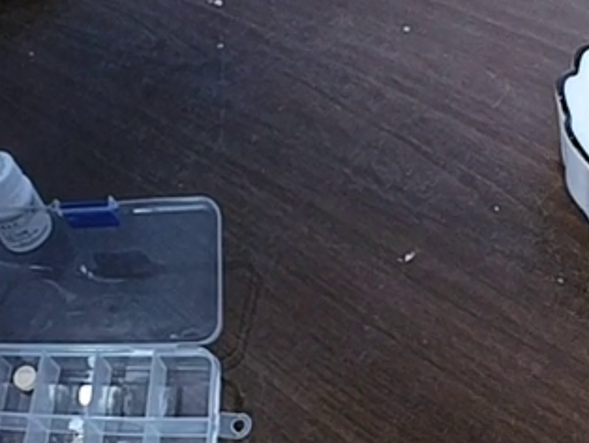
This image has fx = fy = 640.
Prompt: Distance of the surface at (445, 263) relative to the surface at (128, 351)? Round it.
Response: Roughly 15 centimeters

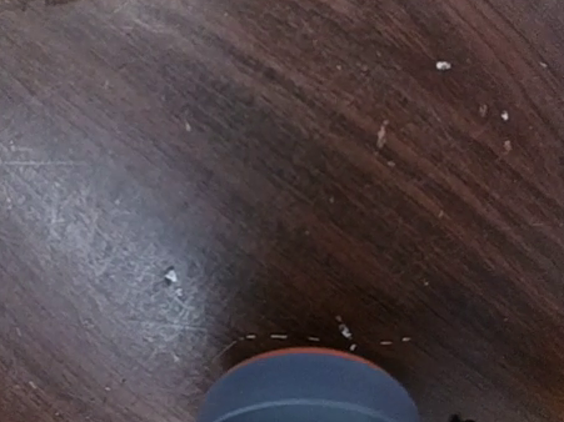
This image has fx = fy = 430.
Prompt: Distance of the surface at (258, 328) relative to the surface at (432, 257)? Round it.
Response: Roughly 5 centimeters

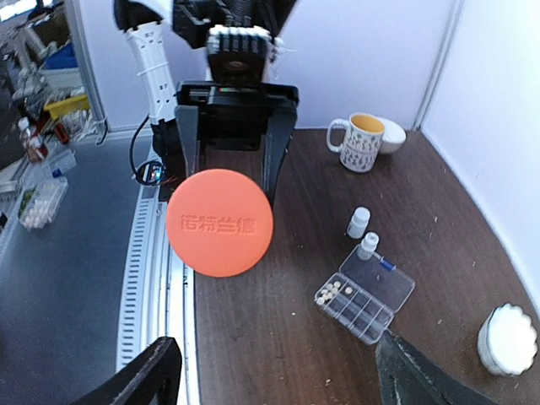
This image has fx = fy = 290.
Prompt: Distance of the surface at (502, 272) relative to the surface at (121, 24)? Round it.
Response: Roughly 93 centimeters

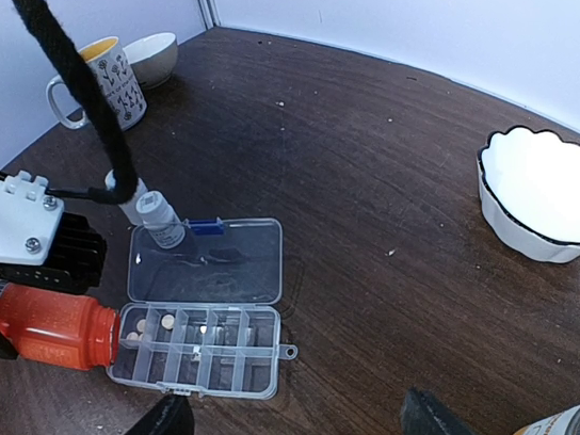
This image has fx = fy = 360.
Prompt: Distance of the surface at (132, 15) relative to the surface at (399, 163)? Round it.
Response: Roughly 62 centimeters

